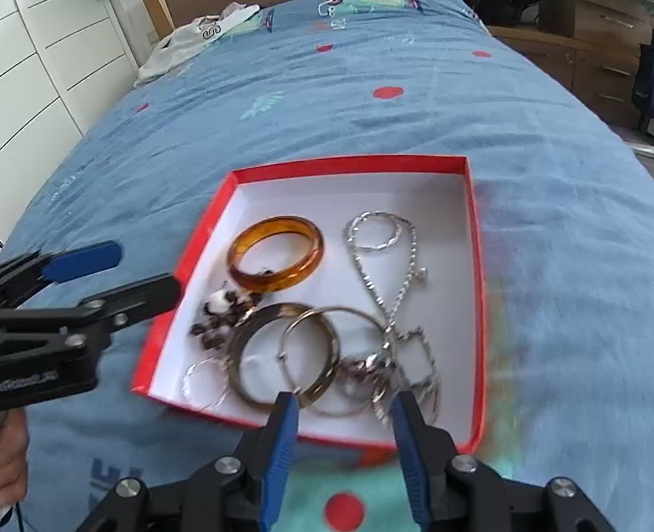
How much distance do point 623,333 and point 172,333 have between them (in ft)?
1.006

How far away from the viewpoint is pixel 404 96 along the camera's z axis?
16.17 inches

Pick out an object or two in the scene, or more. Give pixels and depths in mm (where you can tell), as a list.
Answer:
- blue bedspread (571,217): 212 mm
- amber bangle (277,259)

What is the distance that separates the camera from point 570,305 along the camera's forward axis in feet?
0.562

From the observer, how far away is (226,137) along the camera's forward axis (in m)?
0.444

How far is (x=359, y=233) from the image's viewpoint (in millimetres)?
258

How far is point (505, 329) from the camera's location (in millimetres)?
176

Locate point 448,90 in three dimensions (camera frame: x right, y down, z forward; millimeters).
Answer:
(162, -248, 403)

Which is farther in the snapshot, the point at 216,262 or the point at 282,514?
the point at 216,262

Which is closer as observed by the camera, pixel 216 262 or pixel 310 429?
pixel 310 429

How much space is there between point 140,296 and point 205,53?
1.376 m

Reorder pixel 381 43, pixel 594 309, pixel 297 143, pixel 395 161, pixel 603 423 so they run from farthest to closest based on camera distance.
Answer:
pixel 381 43 → pixel 297 143 → pixel 395 161 → pixel 594 309 → pixel 603 423

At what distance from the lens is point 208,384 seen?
210mm

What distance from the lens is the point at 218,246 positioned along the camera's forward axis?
0.278 m

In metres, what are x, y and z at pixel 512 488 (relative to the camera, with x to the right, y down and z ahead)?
(0.045, 0.052, 0.059)

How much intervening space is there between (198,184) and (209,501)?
1.207ft

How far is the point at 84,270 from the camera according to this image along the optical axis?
179 mm

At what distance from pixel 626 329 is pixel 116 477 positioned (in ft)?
1.203
